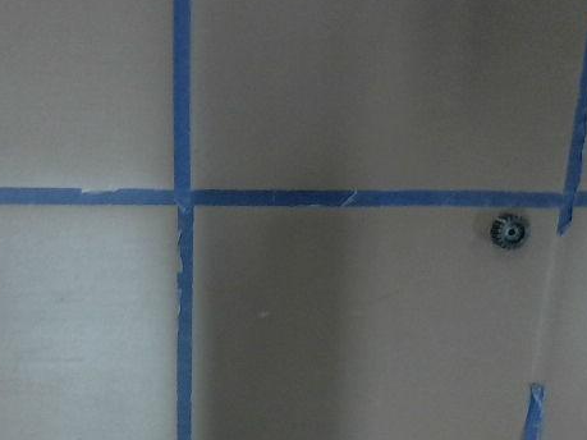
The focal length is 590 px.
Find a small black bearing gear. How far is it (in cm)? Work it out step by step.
Position in the image: (510, 228)
Edge pixels: (490, 231), (528, 231)
Size in pixels = 528 - 490 = 38 px
Physical size ≈ 2.5 cm
Depth = focal length · physical size / size in pixels = 590 · 2.5 / 38 = 38.8 cm
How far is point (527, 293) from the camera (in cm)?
39.1
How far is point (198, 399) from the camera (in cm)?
40.4
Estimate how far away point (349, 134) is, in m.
0.362
